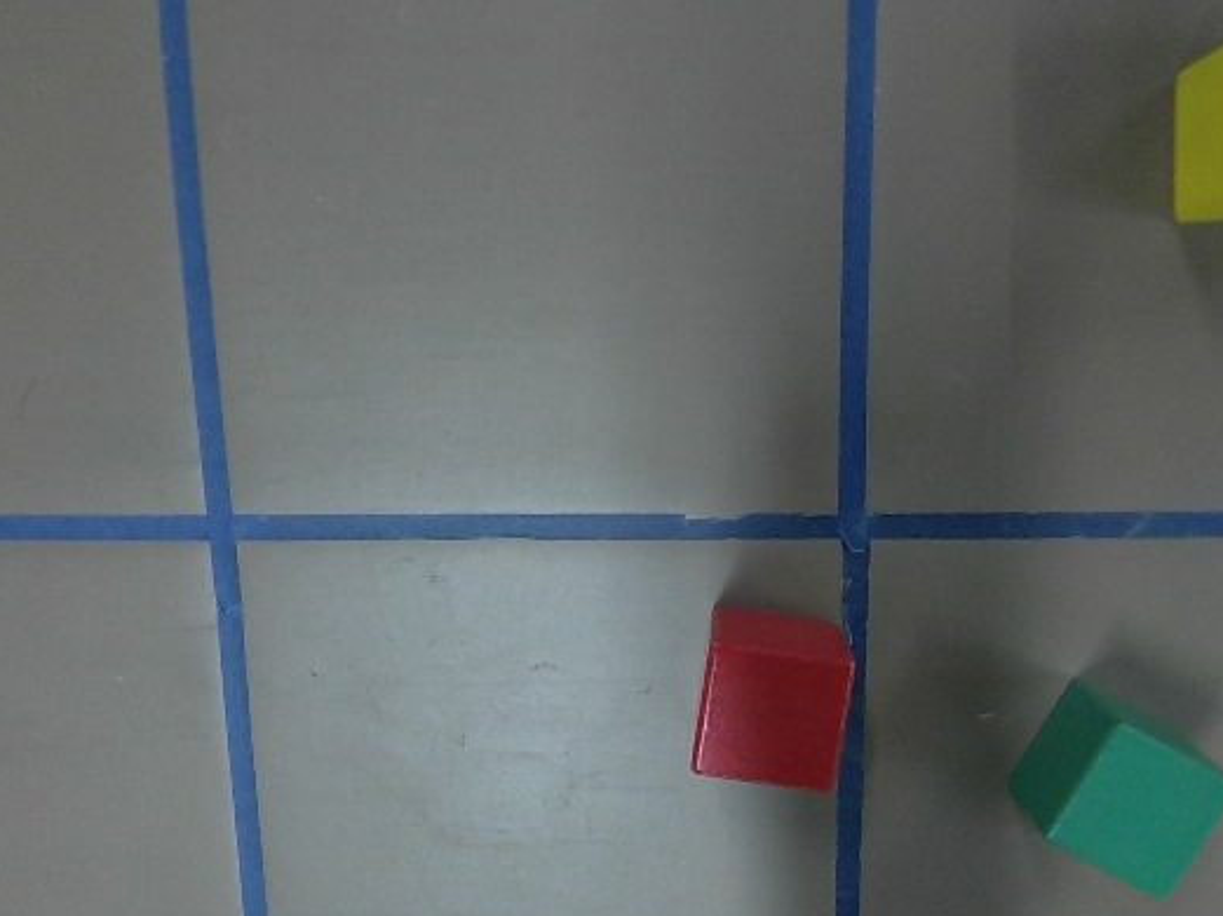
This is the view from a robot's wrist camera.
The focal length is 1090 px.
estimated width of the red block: 2.0 inches
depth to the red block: 14.3 inches
